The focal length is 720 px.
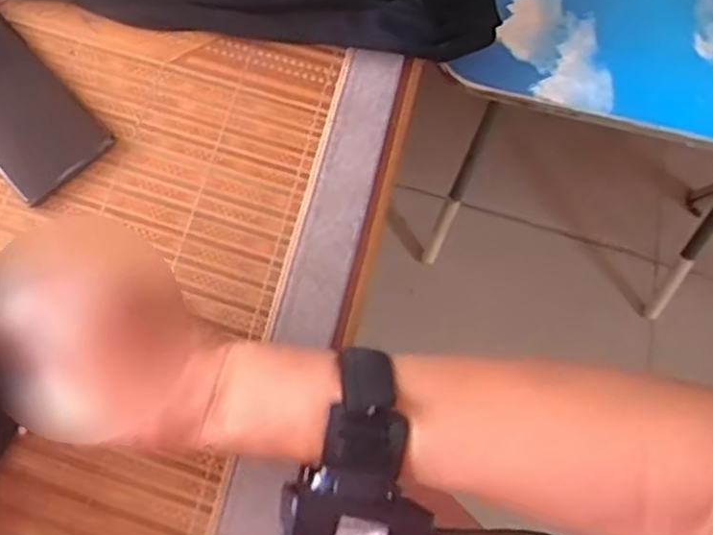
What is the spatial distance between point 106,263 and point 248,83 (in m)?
0.200

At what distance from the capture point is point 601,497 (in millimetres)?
332

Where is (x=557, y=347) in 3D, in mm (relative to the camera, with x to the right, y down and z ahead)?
(329, 124, 1337)

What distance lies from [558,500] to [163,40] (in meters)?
0.371

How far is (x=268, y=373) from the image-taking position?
1.153 ft

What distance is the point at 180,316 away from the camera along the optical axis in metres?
0.353

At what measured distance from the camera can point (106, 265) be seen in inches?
13.60

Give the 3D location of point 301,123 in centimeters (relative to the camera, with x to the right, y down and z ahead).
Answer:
(-3.9, -10.0, 48.8)

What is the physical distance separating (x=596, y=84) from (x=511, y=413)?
0.344m

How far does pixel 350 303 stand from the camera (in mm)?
466

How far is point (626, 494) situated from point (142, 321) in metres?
0.219

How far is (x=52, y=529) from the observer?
0.402m

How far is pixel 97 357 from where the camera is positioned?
34.3 centimetres

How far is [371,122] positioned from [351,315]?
0.134 metres

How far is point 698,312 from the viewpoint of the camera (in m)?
1.341

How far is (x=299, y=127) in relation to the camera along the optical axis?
48.7 centimetres

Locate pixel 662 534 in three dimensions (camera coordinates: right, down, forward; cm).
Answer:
(11.9, 10.3, 33.6)

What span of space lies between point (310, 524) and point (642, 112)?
60.0 cm

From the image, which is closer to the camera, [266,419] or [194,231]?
[266,419]

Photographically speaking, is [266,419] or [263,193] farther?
[263,193]
